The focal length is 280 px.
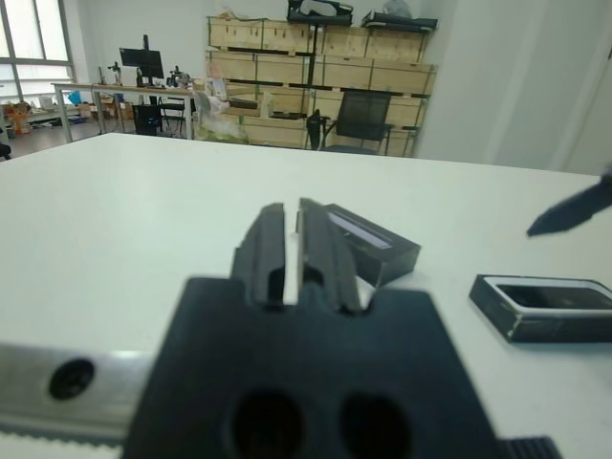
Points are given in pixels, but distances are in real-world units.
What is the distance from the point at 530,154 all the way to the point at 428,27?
1420 millimetres

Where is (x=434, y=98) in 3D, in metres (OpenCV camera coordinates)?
(1.245, -1.138, 2.415)

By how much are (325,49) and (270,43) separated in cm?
52.5

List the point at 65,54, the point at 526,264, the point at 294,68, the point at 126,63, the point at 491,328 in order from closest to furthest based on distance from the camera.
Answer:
the point at 491,328 → the point at 526,264 → the point at 294,68 → the point at 126,63 → the point at 65,54

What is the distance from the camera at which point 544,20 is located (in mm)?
2025

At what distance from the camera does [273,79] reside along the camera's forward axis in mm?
2770

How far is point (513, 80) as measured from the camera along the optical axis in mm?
2223

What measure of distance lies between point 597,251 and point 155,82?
3.897 meters

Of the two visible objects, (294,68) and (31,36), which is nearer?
(294,68)

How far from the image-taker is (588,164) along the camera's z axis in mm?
2139

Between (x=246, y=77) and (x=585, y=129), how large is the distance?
9.657 ft

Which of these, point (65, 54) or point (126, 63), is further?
point (65, 54)

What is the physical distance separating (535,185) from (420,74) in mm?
2438

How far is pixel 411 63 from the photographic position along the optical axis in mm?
2503

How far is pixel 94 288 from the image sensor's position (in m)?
0.190

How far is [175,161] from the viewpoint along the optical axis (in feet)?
1.706

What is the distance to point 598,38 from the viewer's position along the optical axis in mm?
1973

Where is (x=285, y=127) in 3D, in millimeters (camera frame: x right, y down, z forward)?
(-36, -997, 2704)

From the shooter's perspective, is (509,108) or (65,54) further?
(65,54)

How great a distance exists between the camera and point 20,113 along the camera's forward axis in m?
3.241

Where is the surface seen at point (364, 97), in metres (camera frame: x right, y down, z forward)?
(0.639, -1.139, 2.387)

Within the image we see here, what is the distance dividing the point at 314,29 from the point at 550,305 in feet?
10.023

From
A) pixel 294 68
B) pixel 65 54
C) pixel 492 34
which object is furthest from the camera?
pixel 65 54
